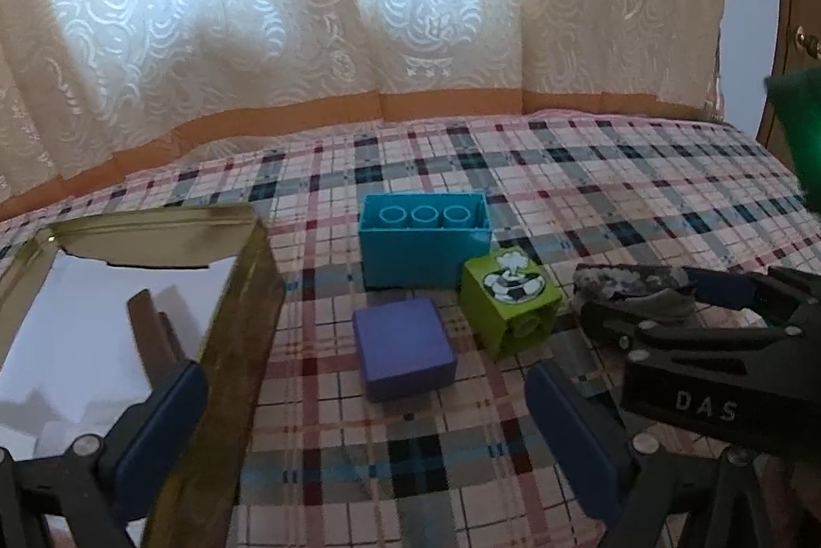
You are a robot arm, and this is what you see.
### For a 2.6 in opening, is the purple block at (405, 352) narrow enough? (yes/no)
yes

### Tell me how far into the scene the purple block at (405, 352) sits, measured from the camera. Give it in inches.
approximately 6.1 in

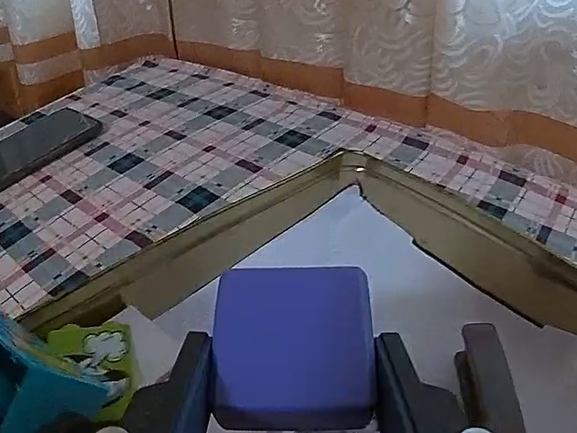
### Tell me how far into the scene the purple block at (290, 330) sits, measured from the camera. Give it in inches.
approximately 4.5 in

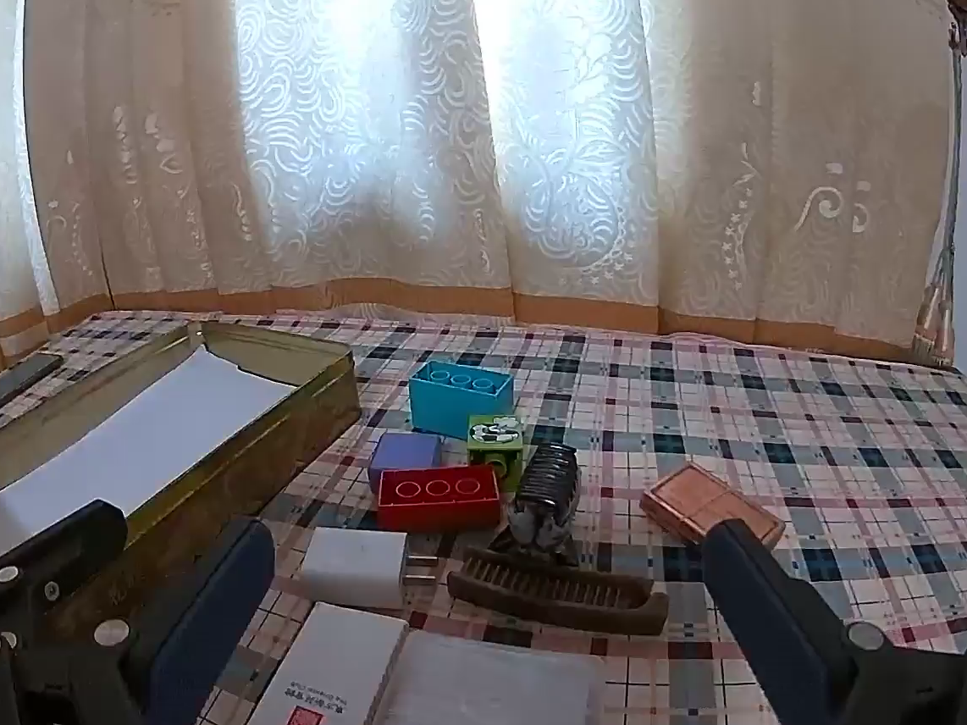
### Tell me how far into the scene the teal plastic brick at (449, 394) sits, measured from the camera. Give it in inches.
approximately 13.2 in

